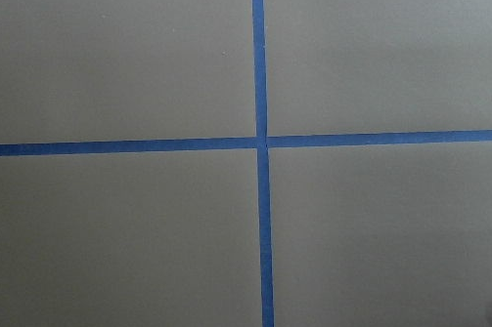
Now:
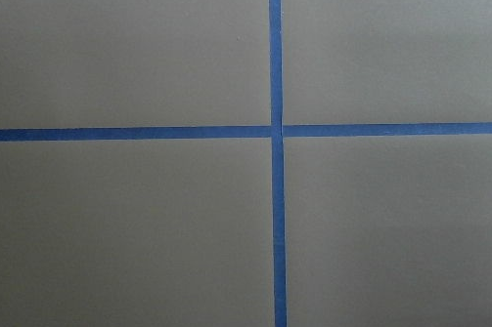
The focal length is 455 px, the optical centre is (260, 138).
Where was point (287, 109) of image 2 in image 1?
[271, 121]
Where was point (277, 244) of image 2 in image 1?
[264, 252]
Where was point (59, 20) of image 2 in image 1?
[50, 38]
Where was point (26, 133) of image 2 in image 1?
[20, 148]
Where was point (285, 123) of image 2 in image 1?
[269, 134]
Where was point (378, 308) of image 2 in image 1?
[363, 313]
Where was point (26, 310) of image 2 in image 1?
[21, 320]
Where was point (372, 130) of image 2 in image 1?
[354, 139]
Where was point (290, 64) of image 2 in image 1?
[274, 78]
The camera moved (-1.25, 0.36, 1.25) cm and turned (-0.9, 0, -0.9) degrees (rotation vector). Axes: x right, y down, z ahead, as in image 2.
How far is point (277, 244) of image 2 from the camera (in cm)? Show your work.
Same point in image 1: (264, 252)
Lens distortion: small
Without the rotation = (264, 252) rotated by (0.9, 0, 0.9) degrees = (262, 244)
Disparity in x = 262 - 277 = -15 px
Pixels from centre = 262 - 260 = 2 px
Depth = (focal length * move right - pixels from centre * move ahead) / disparity = (455 * (-1.25) - 2 * 1.25) / (-15) = (-568.75 - 2.5) / (-15) = -571.25 / (-15) = 38.1 cm
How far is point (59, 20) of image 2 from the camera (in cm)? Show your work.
Same point in image 1: (50, 38)
Lens distortion: small
Without the rotation = (50, 38) rotated by (0.9, 0, 0.9) degrees = (51, 27)
Disparity in x = 51 - 59 = -8 px, too small to triangulate
Depth by eye ~ 37.9 cm
